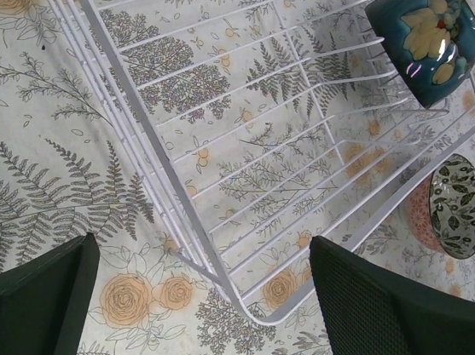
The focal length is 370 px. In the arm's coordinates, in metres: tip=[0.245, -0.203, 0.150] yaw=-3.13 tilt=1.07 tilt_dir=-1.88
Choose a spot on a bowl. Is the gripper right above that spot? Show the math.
Bowl: pixel (421, 17)
Where the gripper would land: (108, 237)
Error right in the picture ≈ 0.236 m
Error up in the picture ≈ 0.189 m
Picture right, in the arm's axes = (cos(yaw), sin(yaw)) = (cos(-3.13), sin(-3.13)) = (-1.000, -0.012)
Picture up, in the arm's axes = (-sin(yaw), cos(yaw)) = (0.012, -1.000)
Move = error right × picture right + error up × picture up = 0.236 × (-1.000, -0.012) + 0.189 × (0.012, -1.000) = (-0.234, -0.192) m
Goal = tip + move = (0.245, -0.203) + (-0.234, -0.192) = (0.011, -0.395) m
Distance to move = √((-0.234)² + (-0.192)²) = 0.303 m
Lined up (within 0.02 m)? 0.303 ≥ 0.02, so no
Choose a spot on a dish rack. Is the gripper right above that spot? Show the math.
Dish rack: pixel (216, 258)
Where the gripper would land: (108, 237)
Error right in the picture ≈ 0.023 m
Error up in the picture ≈ -0.009 m
Picture right, in the arm's axes = (cos(yaw), sin(yaw)) = (cos(-3.13), sin(-3.13)) = (-1.000, -0.012)
Picture up, in the arm's axes = (-sin(yaw), cos(yaw)) = (0.012, -1.000)
Move = error right × picture right + error up × picture up = 0.023 × (-1.000, -0.012) + (-0.009) × (0.012, -1.000) = (-0.023, 0.009) m
Goal = tip + move = (0.245, -0.203) + (-0.023, 0.009) = (0.222, -0.194) m
Distance to move = √((-0.023)² + 0.009²) = 0.025 m
Lined up (within 0.02 m)? 0.025 ≥ 0.02, so no
